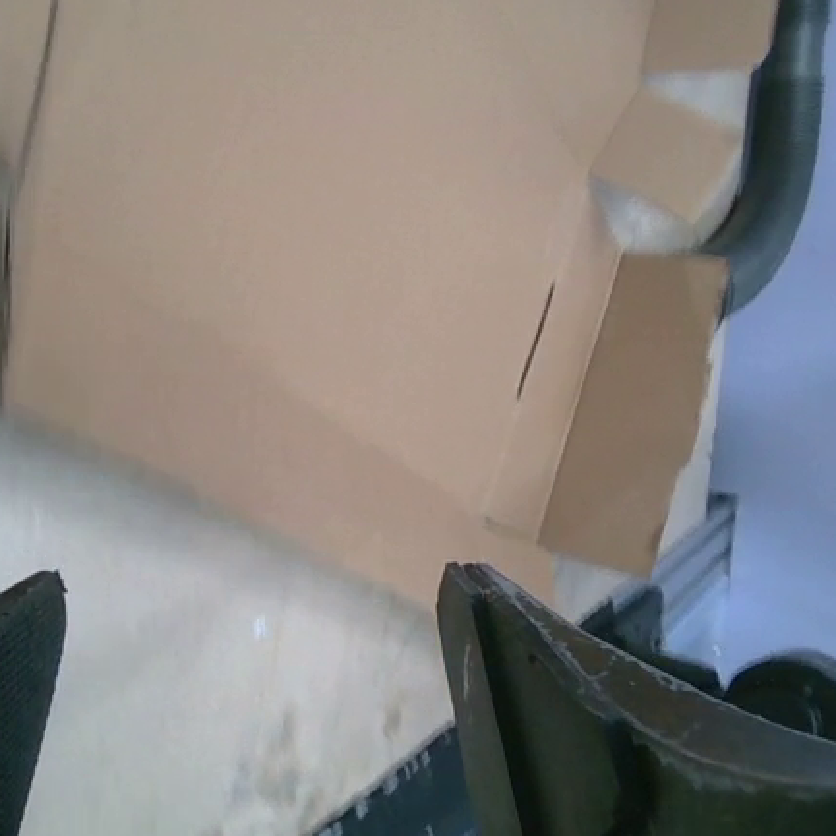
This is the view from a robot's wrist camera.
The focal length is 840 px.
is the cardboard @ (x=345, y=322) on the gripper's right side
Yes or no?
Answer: yes
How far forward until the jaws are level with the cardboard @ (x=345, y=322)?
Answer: 5.6 in.
